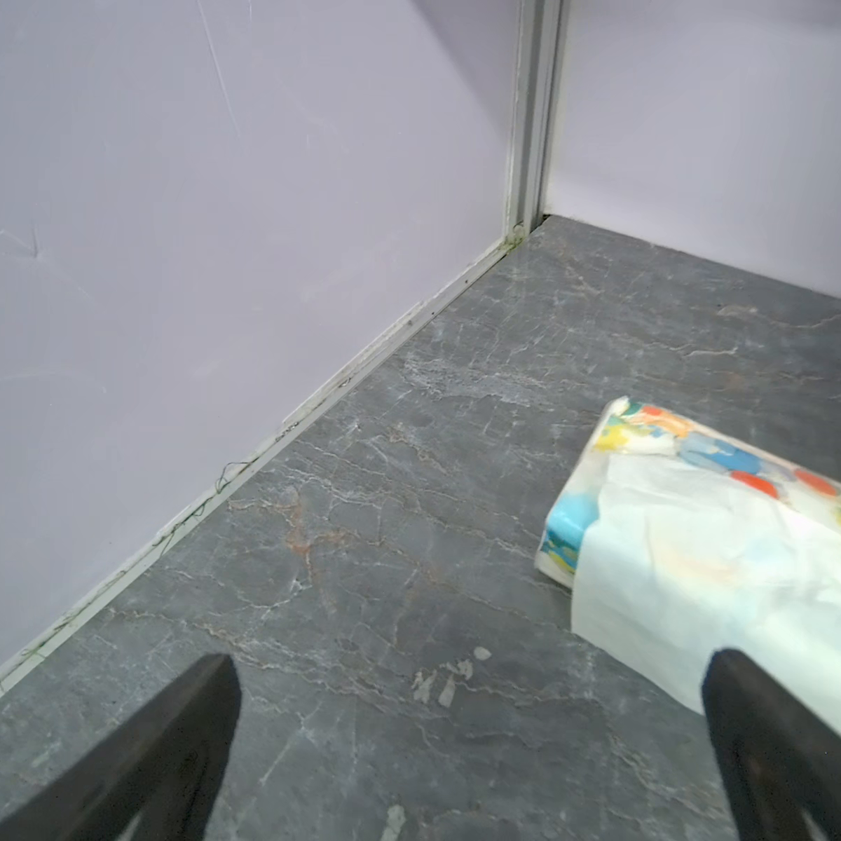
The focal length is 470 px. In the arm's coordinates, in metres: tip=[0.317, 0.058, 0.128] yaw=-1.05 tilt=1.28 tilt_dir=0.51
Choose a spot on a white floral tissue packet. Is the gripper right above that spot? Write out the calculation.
White floral tissue packet: at (727, 524)
Where the gripper would land: (453, 810)
Gap right in the image: about 0.105 m
Gap up in the image: about 0.071 m
Image right, in the arm's axes = (cos(yaw), sin(yaw)) = (cos(-1.05), sin(-1.05)) = (0.498, -0.867)
Image up, in the arm's axes = (-sin(yaw), cos(yaw)) = (0.867, 0.498)
Move = gap right * image right + gap up * image up = 0.105 * (0.498, -0.867) + 0.071 * (0.867, 0.498) = (0.114, -0.056) m
New position = tip + move = (0.317, 0.058) + (0.114, -0.056) = (0.431, 0.002) m
Distance to move = sqrt(0.114^2 + (-0.056)^2) = 0.127 m
Lined up (within 0.02 m)? 0.127 >= 0.02, so no
